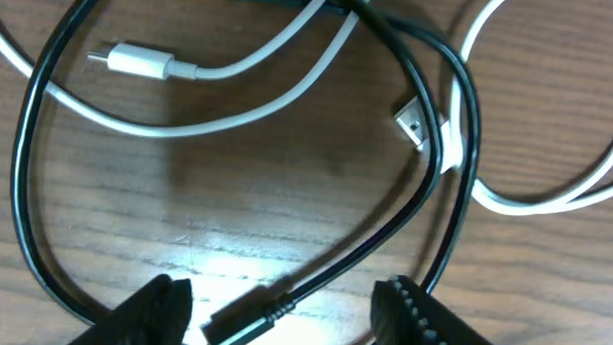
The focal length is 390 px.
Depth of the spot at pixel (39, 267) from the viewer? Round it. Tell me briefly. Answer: The camera is separated from the spot at pixel (39, 267) by 0.12 m.
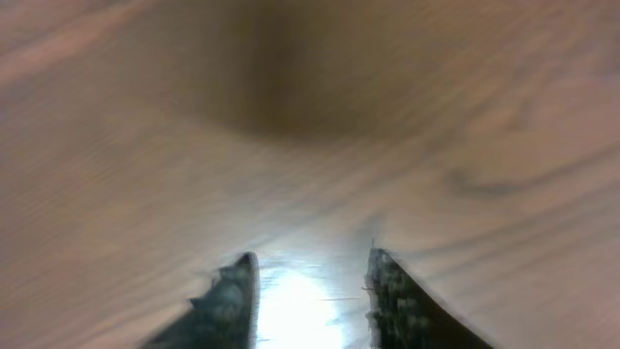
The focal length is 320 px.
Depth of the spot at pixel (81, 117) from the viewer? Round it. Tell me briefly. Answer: The camera is separated from the spot at pixel (81, 117) by 0.20 m.
